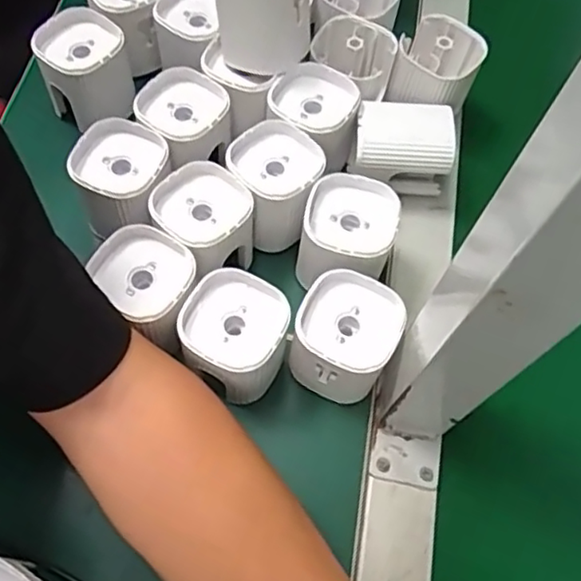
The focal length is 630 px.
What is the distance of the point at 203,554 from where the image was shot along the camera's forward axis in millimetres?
305

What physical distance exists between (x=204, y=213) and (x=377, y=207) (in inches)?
4.06

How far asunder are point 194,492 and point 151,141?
214 millimetres

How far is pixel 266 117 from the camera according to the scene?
1.327ft

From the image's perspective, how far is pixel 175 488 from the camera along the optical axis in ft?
1.00

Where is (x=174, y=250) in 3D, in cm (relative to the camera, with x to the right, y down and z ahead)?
(-6.7, -2.3, 36.3)

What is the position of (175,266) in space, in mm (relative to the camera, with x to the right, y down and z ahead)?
(-65, -13, 359)

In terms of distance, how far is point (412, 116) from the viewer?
429 millimetres

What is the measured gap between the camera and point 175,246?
0.36m

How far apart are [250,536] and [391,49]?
327 millimetres

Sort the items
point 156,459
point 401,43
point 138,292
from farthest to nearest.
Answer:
point 401,43, point 138,292, point 156,459

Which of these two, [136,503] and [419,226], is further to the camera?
[419,226]

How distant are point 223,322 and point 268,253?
90 millimetres

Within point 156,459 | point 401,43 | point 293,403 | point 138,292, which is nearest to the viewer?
point 156,459

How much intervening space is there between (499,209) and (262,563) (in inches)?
9.58

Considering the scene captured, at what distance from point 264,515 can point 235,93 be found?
26.1cm

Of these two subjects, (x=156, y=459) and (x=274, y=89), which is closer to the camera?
(x=156, y=459)

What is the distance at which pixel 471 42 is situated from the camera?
0.45m

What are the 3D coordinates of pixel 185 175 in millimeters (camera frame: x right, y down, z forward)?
(-63, -69, 380)

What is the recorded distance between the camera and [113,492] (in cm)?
31.1

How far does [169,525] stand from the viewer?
307 millimetres

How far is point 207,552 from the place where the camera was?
11.97 inches

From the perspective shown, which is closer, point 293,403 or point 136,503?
point 136,503
